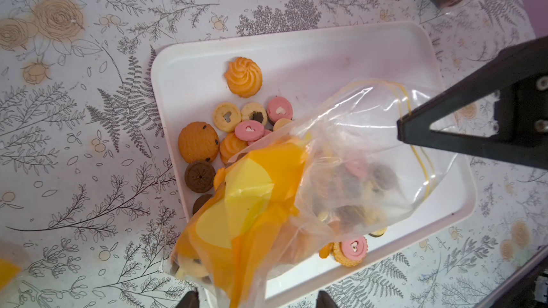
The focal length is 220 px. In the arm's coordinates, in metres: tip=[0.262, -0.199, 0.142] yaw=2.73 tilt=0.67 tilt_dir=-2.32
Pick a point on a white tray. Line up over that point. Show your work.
White tray: pixel (308, 63)
Spot straight below the gripper: (227, 250)
Offset right in the picture ≈ 0.095 m
Offset up in the picture ≈ 0.205 m
Picture right, in the arm's axes = (cos(yaw), sin(yaw)) = (cos(2.73), sin(2.73)) = (-0.916, 0.400)
Picture up, in the arm's axes = (-sin(yaw), cos(yaw)) = (-0.400, -0.916)
Move = offset right × picture right + offset up × picture up = 0.095 × (-0.916, 0.400) + 0.205 × (-0.400, -0.916) = (-0.169, -0.150) m
Goal = tip + move = (0.262, -0.199) + (-0.169, -0.150) = (0.093, -0.349) m
Length of the move = √((-0.169)² + (-0.150)²) = 0.226 m
Lined up before the move (within 0.02 m)? 0.226 ≥ 0.02, so no
